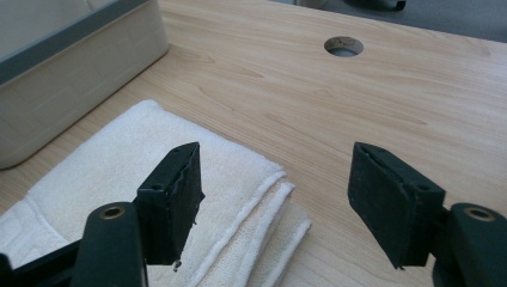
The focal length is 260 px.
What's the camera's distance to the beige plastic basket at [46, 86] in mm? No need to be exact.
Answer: ~236 mm.
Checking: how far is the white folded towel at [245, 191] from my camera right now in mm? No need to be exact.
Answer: ~159 mm.
